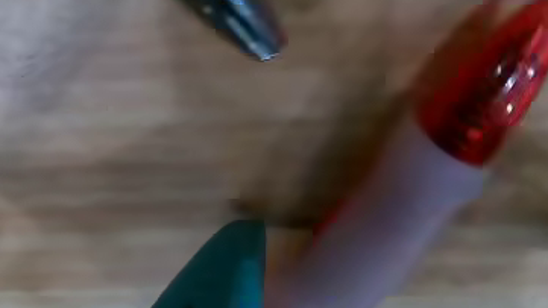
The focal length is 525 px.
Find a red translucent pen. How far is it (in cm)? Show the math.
Position in the image: (484, 85)
Endpoints: (351, 192), (427, 247)
Size in pixels = √((427 - 351)² + (247 - 192)²) = 94 px
Real size ≈ 1.9 cm
Distance = focal length × real size / size in pixels = 525 × 1.9 / 94 = 10.6 cm
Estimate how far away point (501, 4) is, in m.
0.104
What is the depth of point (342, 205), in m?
0.115
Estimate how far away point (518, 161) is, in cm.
11.4
